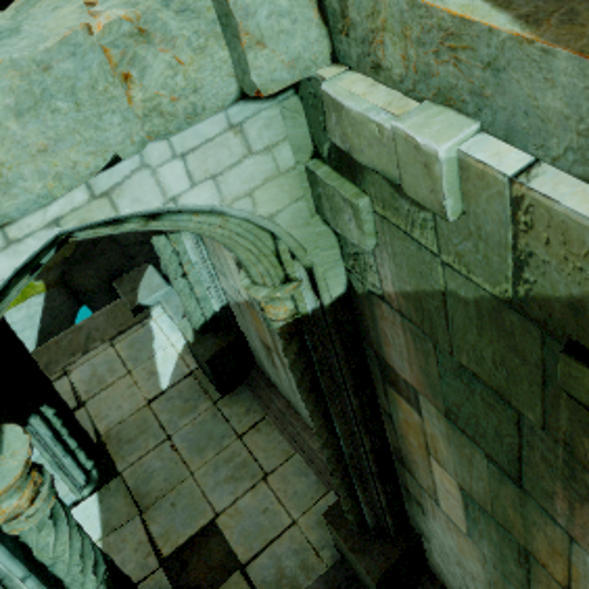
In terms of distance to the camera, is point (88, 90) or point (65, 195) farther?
point (65, 195)

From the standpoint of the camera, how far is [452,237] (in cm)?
355

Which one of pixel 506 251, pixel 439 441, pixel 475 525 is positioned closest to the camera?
pixel 506 251

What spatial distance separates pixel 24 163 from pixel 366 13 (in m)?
1.86

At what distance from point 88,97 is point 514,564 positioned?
16.1ft

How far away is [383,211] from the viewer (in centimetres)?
411

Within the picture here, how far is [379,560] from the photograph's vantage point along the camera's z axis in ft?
26.8

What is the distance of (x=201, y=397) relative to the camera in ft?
37.8

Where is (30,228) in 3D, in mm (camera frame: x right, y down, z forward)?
(-1346, -376, 3671)

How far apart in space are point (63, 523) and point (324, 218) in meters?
2.83

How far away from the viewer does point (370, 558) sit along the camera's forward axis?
8.23 m

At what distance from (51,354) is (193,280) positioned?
4.12m

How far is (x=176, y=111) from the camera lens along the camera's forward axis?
3.69 m

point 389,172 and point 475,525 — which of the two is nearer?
point 389,172

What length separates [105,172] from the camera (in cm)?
371

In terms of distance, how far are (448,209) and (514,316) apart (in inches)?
28.1

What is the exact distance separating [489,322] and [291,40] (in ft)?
6.34

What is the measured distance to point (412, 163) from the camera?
3246 millimetres

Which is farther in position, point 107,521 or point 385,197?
point 107,521

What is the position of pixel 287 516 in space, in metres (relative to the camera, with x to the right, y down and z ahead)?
(-0.02, 2.81, 9.81)

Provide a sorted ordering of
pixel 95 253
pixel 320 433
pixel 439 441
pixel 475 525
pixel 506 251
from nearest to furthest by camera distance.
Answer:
pixel 506 251
pixel 439 441
pixel 475 525
pixel 320 433
pixel 95 253

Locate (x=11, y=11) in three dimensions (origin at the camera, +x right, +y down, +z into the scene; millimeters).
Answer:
(-1556, -1571, 3664)

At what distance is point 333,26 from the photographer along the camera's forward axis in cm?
361
